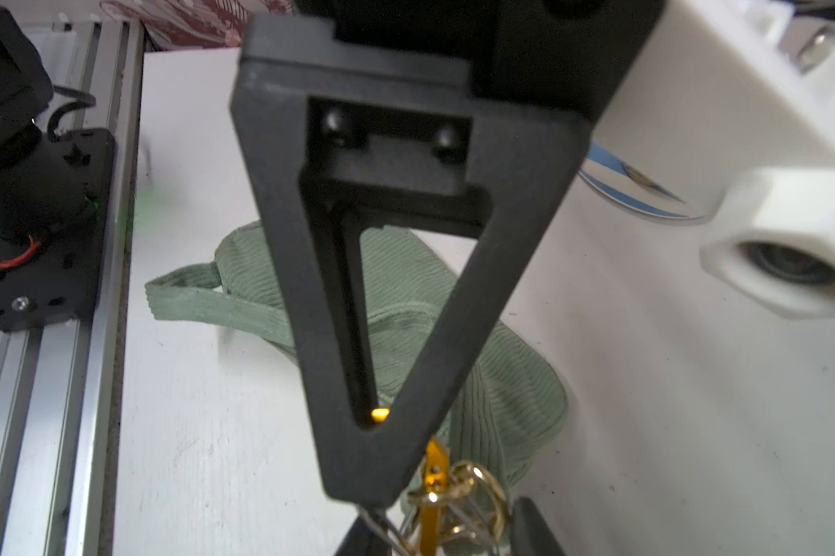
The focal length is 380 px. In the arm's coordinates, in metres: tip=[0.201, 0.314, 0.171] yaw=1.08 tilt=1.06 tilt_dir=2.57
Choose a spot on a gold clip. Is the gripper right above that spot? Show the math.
Gold clip: at (427, 546)
Going straight down, the gripper lands at: (409, 549)
Error right in the picture ≈ -0.006 m (as if seen from straight overhead; perspective puts the point's pixel right of the landing spot)
Error up in the picture ≈ -0.006 m
Picture right, in the arm's axes = (cos(yaw), sin(yaw)) = (cos(1.08), sin(1.08)) = (0.471, 0.882)
Picture up, in the arm's axes = (-sin(yaw), cos(yaw)) = (-0.882, 0.471)
Move = error right × picture right + error up × picture up = -0.006 × (0.471, 0.882) + (-0.006) × (-0.882, 0.471) = (0.002, -0.008) m
New position = tip + move = (0.201, 0.314) + (0.002, -0.008) = (0.203, 0.306) m
Distance to move = √(0.002² + (-0.008)²) = 0.008 m
Lined up (within 0.02 m)? 0.008 < 0.02, so yes
